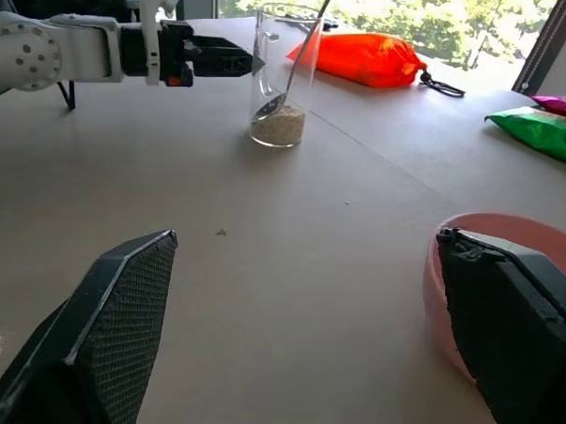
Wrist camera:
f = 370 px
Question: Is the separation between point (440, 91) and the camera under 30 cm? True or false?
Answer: false

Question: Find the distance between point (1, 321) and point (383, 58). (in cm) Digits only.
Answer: 55.2

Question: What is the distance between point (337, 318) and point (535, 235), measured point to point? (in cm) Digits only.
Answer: 14.5

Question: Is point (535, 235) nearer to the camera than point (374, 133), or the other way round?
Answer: point (535, 235)

